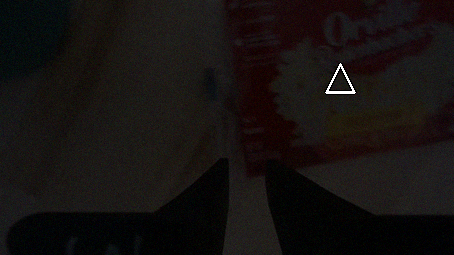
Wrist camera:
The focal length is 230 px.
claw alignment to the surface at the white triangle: Right by 5 centimeters, up by 4 centimeters.
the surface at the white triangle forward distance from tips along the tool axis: 3 centimeters.
